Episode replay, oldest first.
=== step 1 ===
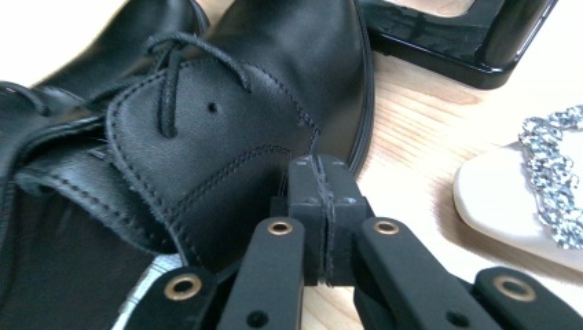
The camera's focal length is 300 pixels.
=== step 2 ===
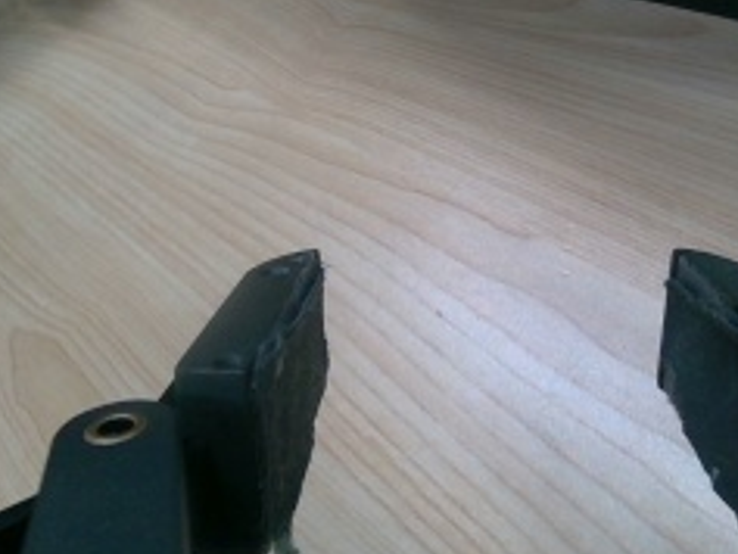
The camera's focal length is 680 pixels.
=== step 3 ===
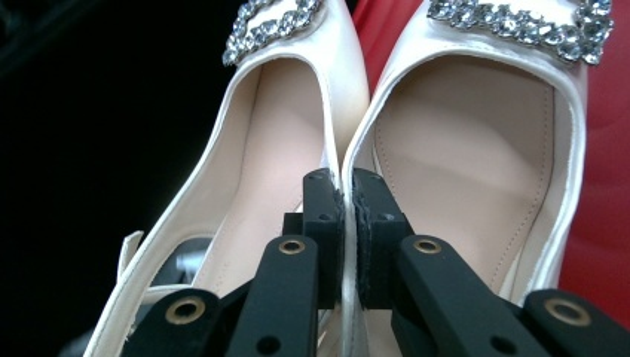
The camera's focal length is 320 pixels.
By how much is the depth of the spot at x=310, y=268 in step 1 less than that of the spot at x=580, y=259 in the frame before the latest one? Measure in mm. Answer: 100 mm
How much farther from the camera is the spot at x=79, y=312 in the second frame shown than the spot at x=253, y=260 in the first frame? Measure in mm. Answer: 196 mm
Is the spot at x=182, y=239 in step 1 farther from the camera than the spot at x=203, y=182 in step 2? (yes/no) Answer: no
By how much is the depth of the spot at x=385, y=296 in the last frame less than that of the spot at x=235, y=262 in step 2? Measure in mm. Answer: 159 mm
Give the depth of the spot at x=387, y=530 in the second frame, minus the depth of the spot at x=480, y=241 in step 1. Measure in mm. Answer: 31 mm
